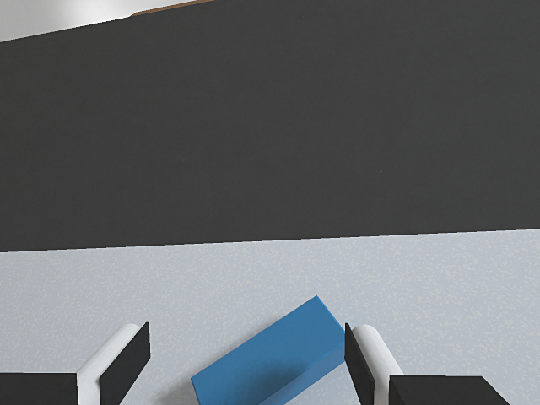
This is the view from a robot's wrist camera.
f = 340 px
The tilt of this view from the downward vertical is 48 degrees.
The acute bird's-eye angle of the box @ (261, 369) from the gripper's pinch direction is 29 degrees.
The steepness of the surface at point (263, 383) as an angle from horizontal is 0 degrees.
